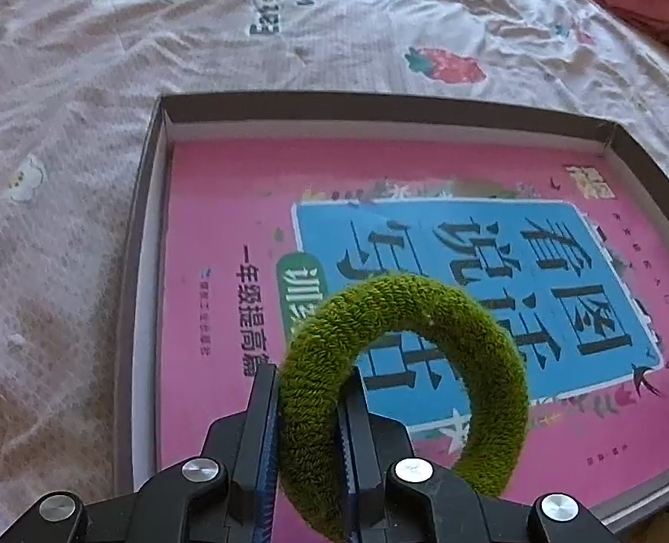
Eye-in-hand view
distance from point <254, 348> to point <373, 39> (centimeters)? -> Roughly 28.7 centimeters in a straight line.
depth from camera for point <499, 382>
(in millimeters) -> 119 millimeters.
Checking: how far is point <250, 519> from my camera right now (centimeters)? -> Approximately 6.7 centimeters.
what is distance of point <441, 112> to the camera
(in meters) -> Roughly 0.257 meters from the viewpoint.
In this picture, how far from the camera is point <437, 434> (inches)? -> The camera is 6.2 inches from point <437, 434>.
